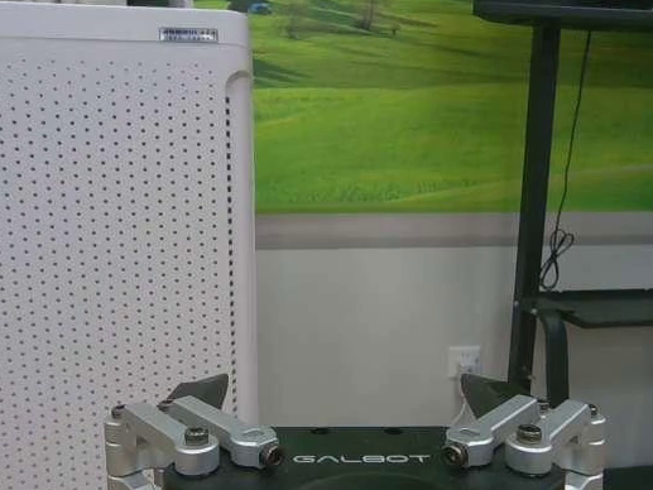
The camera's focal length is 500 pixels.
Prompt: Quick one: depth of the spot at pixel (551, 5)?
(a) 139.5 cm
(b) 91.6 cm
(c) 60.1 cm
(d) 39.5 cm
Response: b

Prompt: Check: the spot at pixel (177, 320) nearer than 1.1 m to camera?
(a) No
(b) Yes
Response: b

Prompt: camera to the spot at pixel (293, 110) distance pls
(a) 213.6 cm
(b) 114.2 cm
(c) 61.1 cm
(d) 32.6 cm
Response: b

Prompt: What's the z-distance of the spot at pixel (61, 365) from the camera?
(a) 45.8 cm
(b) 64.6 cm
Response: b

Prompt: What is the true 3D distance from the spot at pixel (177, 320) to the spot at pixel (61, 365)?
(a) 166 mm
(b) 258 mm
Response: a

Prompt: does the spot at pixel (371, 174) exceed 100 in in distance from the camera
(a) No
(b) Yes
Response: a

